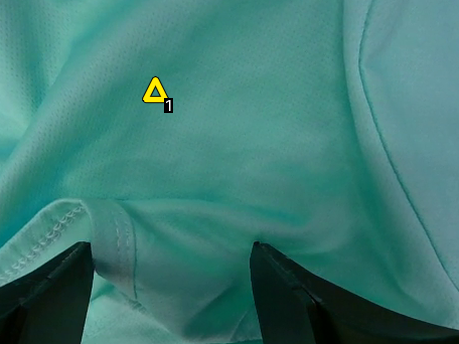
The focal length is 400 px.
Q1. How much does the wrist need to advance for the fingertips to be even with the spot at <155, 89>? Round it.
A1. about 0.04 metres

